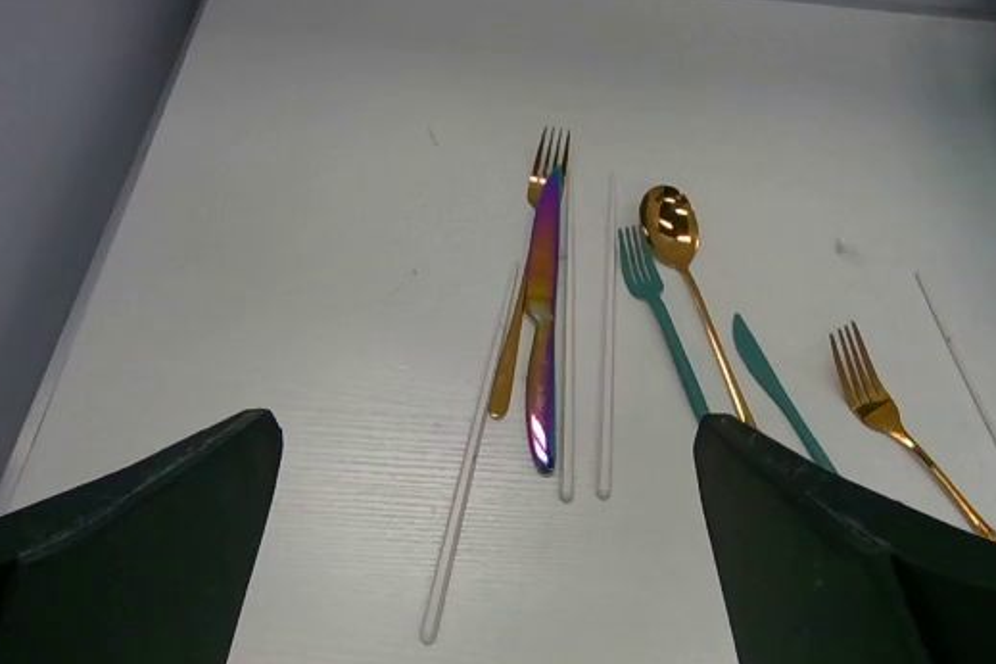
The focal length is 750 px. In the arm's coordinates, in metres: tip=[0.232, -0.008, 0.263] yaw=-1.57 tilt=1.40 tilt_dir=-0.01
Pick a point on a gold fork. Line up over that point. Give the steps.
Gold fork: at (507, 373)
Going straight down, the gripper lands at: (473, 631)
Error right in the picture ≈ 0.016 m
Error up in the picture ≈ 0.142 m
Picture right, in the arm's axes = (cos(yaw), sin(yaw)) = (cos(-1.57), sin(-1.57)) = (0.001, -1.000)
Picture up, in the arm's axes = (-sin(yaw), cos(yaw)) = (1.000, 0.001)
Move = error right × picture right + error up × picture up = 0.016 × (0.001, -1.000) + 0.142 × (1.000, 0.001) = (0.142, -0.016) m
Goal = tip + move = (0.232, -0.008) + (0.142, -0.016) = (0.374, -0.024) m
Distance to move = √(0.142² + (-0.016)²) = 0.143 m
Lined up already (within 0.02 m)? 0.143 ≥ 0.02, so no
